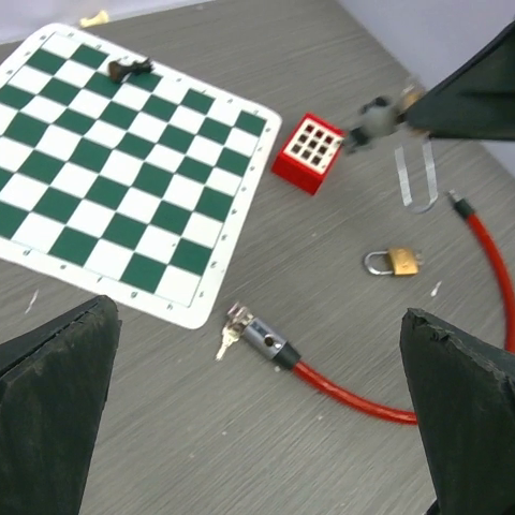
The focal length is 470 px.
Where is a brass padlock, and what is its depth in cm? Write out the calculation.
Location: (406, 262)
Edge pixels: (364, 261), (422, 261)
Apparent size = 422 - 364 = 58 px
True size ≈ 7.3 cm
Depth = focal length * true size / apparent size = 470 * 7.3 / 58 = 59.2 cm
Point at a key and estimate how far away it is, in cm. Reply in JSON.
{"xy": [229, 335], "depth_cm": 46.6}
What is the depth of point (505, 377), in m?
0.088
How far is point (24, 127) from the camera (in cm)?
51.4
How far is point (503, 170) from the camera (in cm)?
72.9
